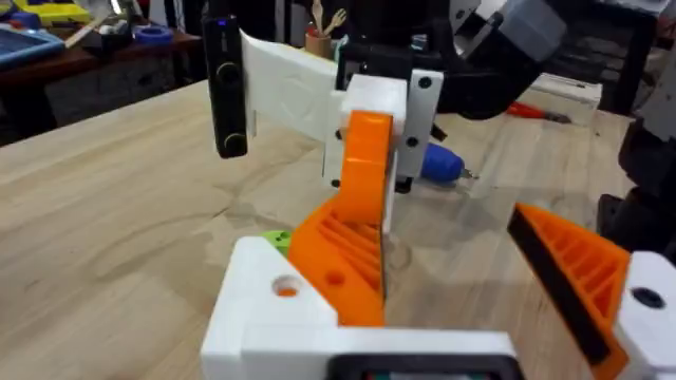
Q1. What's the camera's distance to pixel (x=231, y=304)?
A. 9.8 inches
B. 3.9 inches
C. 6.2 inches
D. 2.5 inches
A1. B. 3.9 inches

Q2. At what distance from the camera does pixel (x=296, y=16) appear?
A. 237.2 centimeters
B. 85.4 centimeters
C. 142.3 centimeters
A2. A. 237.2 centimeters

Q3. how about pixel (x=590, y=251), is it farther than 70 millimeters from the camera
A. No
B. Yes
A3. B. Yes

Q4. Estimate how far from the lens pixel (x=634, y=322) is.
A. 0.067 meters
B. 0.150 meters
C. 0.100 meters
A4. C. 0.100 meters

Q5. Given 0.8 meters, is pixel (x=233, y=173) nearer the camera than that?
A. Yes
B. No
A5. A. Yes

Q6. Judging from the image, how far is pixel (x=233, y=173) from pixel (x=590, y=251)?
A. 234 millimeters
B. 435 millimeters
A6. B. 435 millimeters

